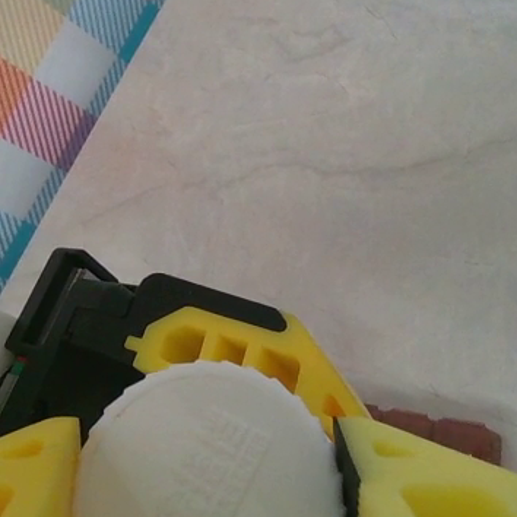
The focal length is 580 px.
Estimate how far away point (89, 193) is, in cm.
67.3
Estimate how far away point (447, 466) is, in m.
0.072
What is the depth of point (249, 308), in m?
0.143
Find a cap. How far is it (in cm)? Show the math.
Pixel: (212, 466)
Edge pixels: (79, 471), (336, 471)
Span in pixels = 336 - 79 = 257 px
Physical span ≈ 3.8 cm
Depth = focal length · physical span / span in pixels = 580 · 3.8 / 257 = 8.6 cm
